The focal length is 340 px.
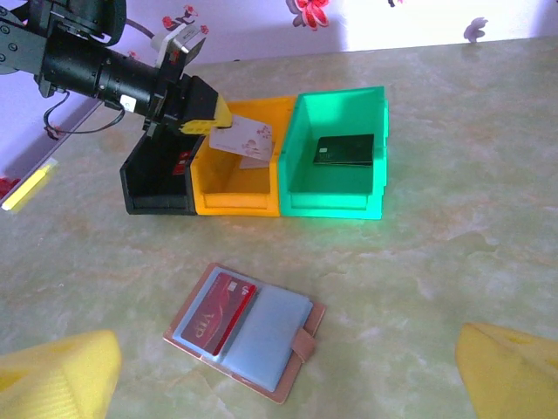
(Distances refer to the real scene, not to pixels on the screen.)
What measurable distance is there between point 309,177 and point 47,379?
430mm

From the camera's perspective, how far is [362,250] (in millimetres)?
394

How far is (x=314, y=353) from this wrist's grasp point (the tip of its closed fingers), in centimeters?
26.8

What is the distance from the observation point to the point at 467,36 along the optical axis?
0.59 m

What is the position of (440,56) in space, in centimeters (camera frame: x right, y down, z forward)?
(27.9, -26.9, 59.0)

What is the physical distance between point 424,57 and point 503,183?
314 mm

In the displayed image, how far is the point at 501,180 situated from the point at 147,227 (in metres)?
0.48

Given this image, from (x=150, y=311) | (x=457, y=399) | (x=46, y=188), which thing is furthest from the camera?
(x=46, y=188)

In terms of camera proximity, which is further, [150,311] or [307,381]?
[150,311]

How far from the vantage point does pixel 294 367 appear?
33.0 centimetres

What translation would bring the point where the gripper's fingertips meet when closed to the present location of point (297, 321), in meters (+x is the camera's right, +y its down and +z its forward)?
(0.015, 0.077, 0.253)

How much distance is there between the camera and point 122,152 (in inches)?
26.28

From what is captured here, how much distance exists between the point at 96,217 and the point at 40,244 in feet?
0.33

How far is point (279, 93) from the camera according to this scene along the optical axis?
2.126 feet

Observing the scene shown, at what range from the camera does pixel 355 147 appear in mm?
492

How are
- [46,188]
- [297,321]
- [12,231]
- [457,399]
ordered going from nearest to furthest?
[457,399] < [297,321] < [12,231] < [46,188]

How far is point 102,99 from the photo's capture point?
36.1cm

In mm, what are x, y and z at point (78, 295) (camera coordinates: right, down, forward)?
(-280, 118, 465)

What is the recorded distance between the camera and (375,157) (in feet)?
1.22

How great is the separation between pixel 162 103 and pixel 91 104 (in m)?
0.68

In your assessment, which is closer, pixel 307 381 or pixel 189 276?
pixel 307 381

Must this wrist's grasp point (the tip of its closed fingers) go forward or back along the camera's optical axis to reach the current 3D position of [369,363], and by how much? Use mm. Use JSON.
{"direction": "forward", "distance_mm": 226}

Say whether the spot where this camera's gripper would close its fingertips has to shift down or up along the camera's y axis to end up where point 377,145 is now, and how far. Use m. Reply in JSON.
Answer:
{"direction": "up", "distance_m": 0.110}

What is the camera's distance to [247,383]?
331 mm

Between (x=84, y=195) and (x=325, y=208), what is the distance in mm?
459

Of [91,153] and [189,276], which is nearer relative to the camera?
[189,276]

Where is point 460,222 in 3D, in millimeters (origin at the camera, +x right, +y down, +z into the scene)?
(204, 14, 384)
